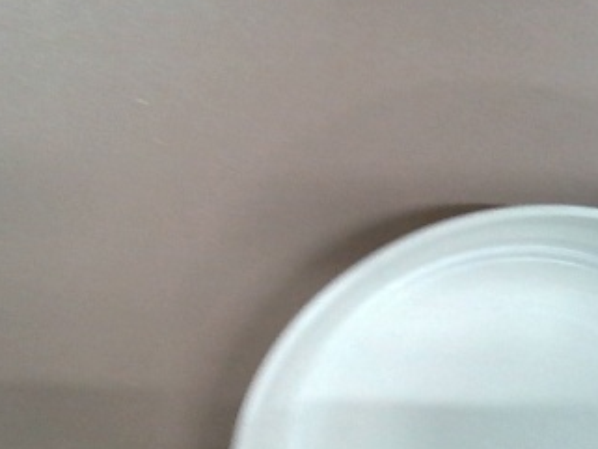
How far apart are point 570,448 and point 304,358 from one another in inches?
4.08

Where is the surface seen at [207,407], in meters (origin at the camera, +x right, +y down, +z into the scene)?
(-0.033, 0.066, 0.255)

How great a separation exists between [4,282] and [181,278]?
2.39 inches

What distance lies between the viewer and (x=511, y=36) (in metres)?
0.231

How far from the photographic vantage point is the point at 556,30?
231 millimetres

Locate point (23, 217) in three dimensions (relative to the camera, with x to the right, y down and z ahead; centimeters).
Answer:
(-9.2, -0.2, 24.4)

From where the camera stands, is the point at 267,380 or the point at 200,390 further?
the point at 200,390

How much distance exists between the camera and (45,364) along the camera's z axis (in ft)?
0.831

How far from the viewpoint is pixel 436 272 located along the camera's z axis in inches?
9.29

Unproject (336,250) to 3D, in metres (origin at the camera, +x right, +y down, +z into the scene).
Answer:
(0.013, 0.009, 0.244)

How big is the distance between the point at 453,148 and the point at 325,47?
0.173ft

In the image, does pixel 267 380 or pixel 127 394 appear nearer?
pixel 267 380

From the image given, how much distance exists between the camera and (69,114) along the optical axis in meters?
0.238

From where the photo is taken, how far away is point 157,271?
0.809ft

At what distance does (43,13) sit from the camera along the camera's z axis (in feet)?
0.764

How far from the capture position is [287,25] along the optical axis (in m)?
0.232

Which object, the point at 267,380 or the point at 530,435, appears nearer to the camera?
the point at 267,380

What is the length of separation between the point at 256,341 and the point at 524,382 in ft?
0.311

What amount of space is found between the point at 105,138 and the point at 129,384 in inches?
3.38

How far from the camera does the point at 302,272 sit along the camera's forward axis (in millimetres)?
246

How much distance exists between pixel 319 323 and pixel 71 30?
4.75 inches
